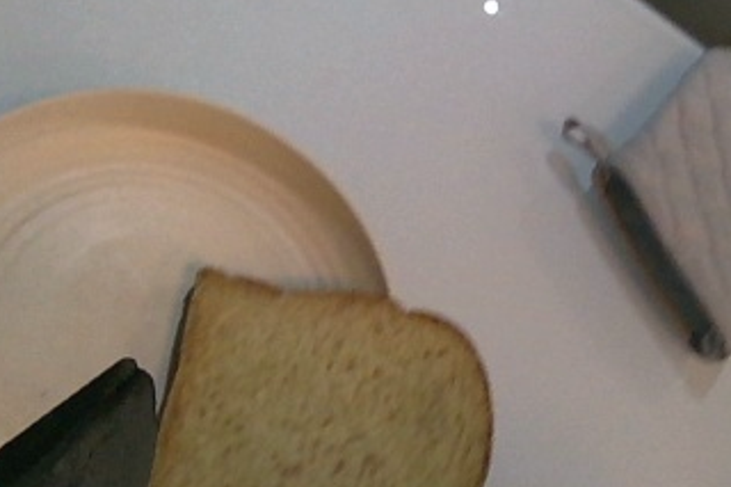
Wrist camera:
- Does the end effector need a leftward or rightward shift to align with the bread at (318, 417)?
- Left!
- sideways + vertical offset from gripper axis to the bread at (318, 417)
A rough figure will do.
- Move the gripper 60 mm left and 196 mm down.
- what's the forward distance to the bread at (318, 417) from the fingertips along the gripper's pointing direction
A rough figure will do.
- That'd be 208 mm.
